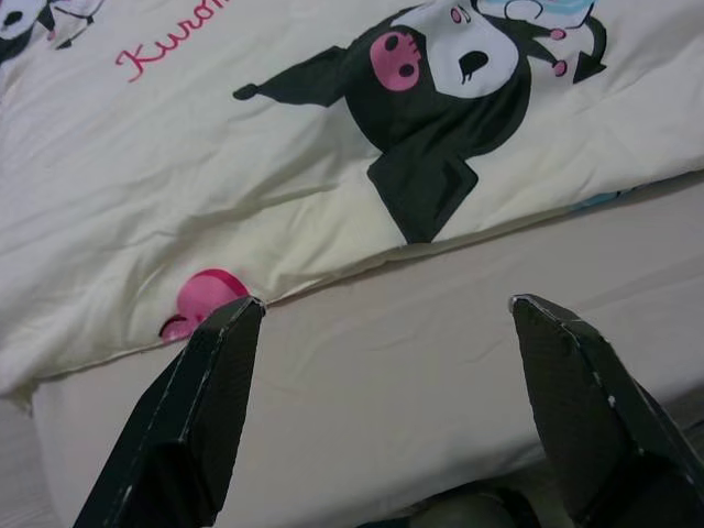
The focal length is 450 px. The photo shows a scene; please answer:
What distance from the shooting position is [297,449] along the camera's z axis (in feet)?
0.867

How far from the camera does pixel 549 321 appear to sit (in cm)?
9.1

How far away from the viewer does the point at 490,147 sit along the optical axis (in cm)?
29.0

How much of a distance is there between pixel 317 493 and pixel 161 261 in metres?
0.169

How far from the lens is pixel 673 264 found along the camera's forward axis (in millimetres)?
262

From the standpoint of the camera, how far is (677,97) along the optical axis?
0.270 meters

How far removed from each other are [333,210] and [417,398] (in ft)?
0.410

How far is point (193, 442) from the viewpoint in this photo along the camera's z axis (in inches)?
2.65

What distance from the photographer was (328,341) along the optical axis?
0.282m

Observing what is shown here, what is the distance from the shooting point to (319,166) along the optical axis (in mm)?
288

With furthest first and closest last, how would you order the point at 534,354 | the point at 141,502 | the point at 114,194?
the point at 114,194
the point at 534,354
the point at 141,502

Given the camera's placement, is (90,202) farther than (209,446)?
Yes

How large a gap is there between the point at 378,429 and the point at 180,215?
7.01 inches

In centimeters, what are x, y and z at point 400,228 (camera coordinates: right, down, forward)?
(2.7, -2.5, 28.0)

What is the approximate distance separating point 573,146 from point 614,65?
0.063m

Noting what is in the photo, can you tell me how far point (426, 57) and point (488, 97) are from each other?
0.162 feet

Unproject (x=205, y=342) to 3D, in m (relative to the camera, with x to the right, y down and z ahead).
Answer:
(-0.027, 0.013, 0.081)

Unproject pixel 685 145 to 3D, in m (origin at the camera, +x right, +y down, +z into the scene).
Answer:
(0.191, -0.072, 0.262)

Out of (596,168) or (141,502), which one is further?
(596,168)

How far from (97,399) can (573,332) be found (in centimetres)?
30.7

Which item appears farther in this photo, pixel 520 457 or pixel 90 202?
pixel 90 202

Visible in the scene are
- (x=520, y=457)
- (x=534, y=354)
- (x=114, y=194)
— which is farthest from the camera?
(x=114, y=194)

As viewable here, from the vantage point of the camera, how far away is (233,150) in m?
0.289
